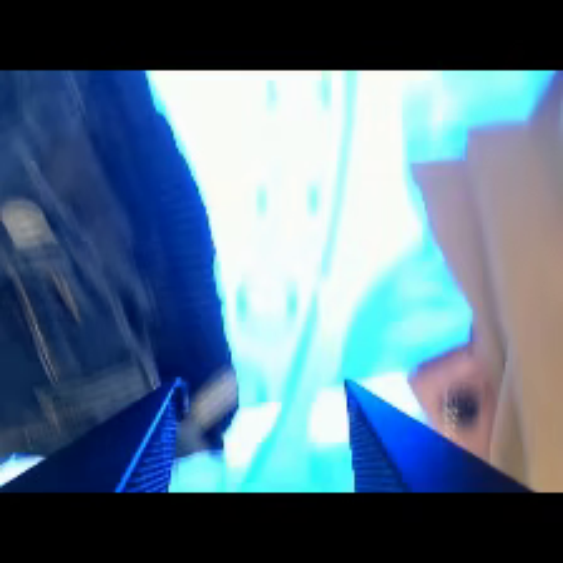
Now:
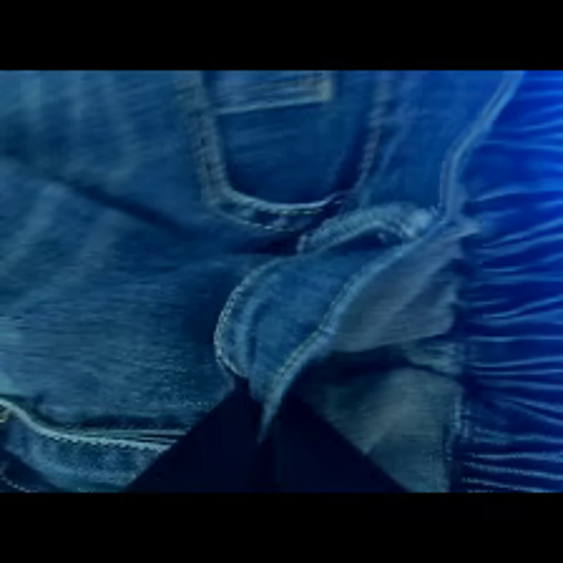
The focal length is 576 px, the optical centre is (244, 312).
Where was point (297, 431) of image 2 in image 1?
on the gripper
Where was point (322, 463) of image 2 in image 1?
on the gripper
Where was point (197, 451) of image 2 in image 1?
on the gripper
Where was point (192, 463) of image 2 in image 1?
on the gripper
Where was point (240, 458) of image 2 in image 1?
on the gripper
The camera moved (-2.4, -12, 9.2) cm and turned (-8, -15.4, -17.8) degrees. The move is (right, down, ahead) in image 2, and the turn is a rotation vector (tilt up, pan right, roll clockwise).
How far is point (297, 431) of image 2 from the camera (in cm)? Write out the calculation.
Match in image 1: it moves with the camera, so can't triangulate
Estimated depth ≈ 12.9 cm
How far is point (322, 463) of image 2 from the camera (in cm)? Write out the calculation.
Match in image 1: it moves with the camera, so can't triangulate
Estimated depth ≈ 11.4 cm
